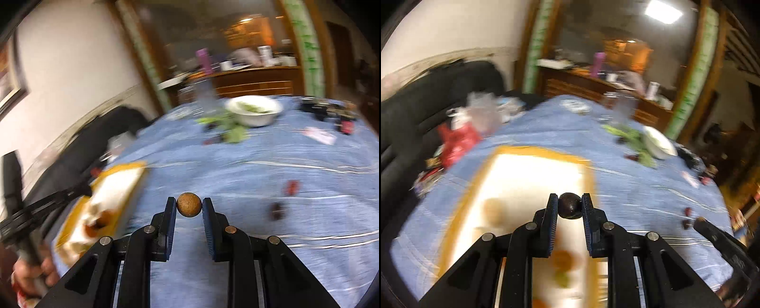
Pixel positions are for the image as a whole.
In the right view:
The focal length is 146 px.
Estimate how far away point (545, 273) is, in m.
0.147
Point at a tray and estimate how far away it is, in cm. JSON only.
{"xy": [544, 153], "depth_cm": 27.6}
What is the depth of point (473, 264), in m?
0.044
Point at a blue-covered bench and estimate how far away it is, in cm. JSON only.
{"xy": [642, 189], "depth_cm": 30.0}
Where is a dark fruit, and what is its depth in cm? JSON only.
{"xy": [570, 205], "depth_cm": 11.6}
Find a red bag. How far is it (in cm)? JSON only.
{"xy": [457, 144], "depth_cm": 49.0}
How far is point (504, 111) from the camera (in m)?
0.817
